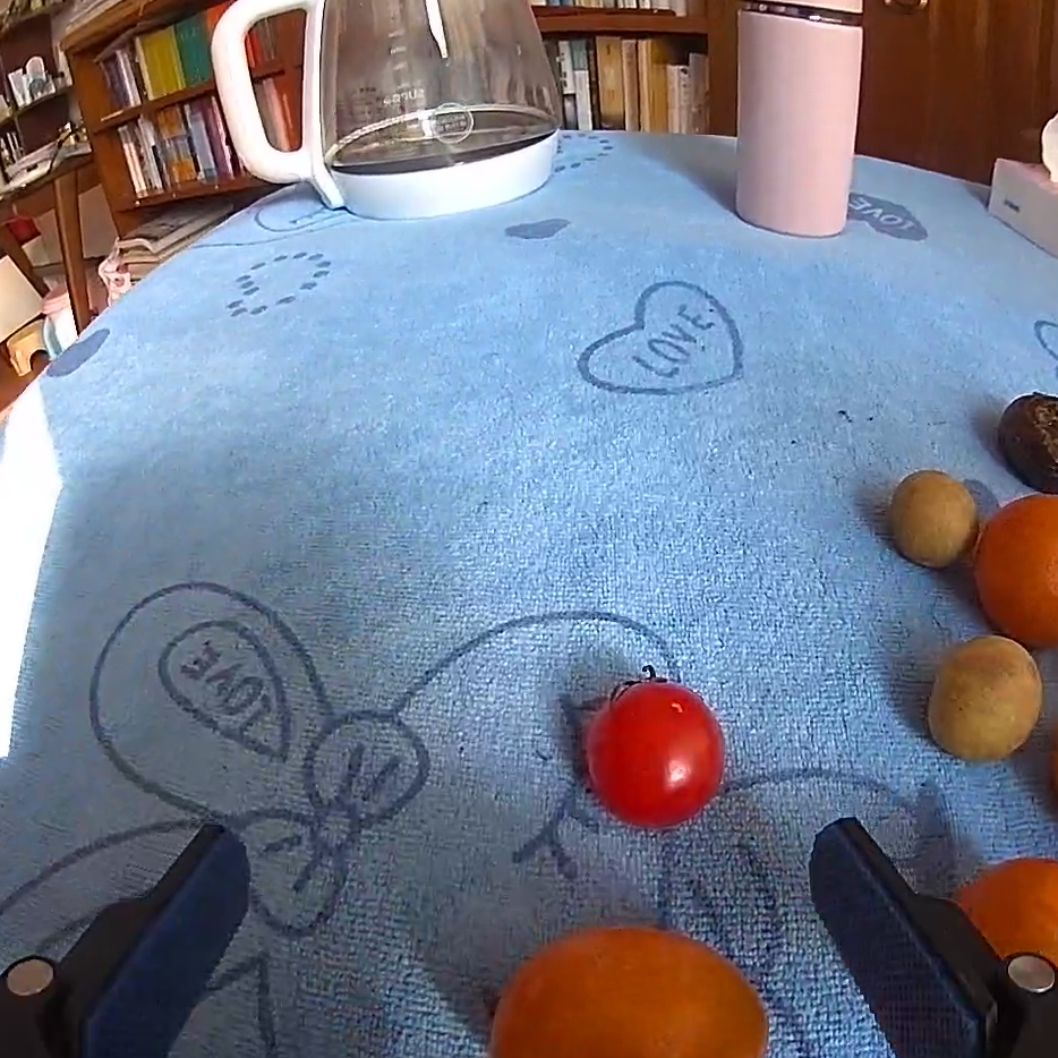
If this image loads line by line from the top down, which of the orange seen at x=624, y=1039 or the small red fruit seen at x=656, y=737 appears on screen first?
the small red fruit

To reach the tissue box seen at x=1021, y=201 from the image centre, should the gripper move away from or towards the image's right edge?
towards

